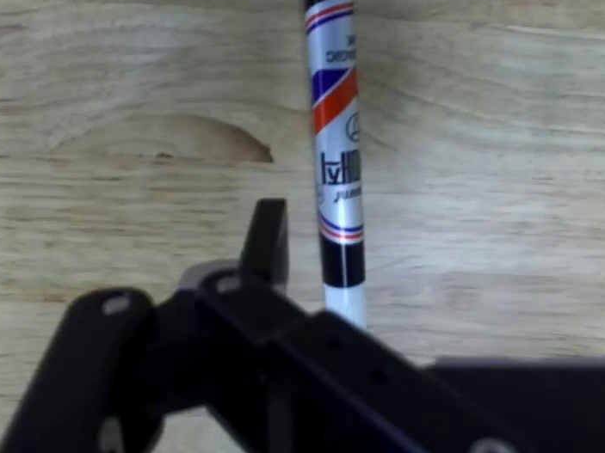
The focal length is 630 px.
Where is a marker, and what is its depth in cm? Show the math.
Location: (335, 110)
Edges: (312, 124), (358, 121)
Apparent size = √((358 − 312)² + (124 − 121)²) = 46 px
Physical size ≈ 1.5 cm
Distance = focal length × physical size / apparent size = 630 × 1.5 / 46 = 20.5 cm
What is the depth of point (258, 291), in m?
0.113
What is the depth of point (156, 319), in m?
0.111
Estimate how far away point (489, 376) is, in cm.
9.4
